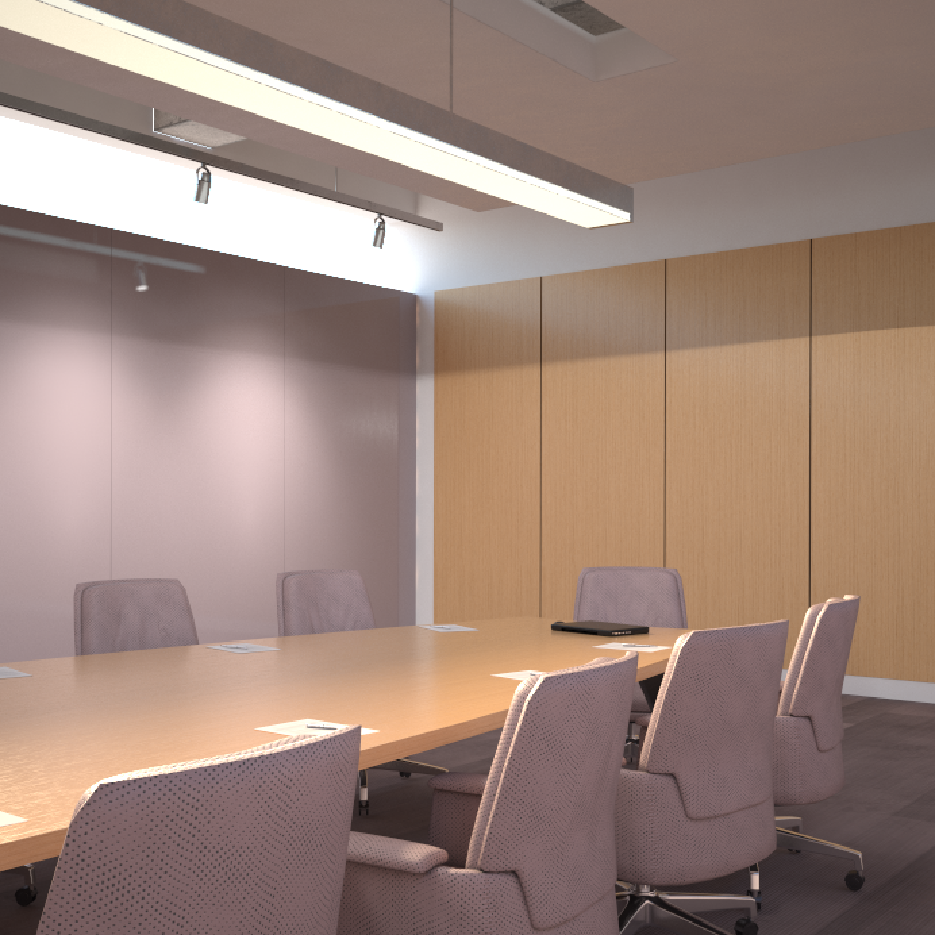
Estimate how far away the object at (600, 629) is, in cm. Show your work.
Endpoints: (551, 623), (648, 633)
Real size ≈ 38.3 cm
Size in pixels = √((648 - 551)² + (633 - 623)²) = 98 px
Focal length ≈ 1200 px
Distance from the camera = focal length × real size / size in pixels = 1200 × 38.3 / 98 = 469.0 cm
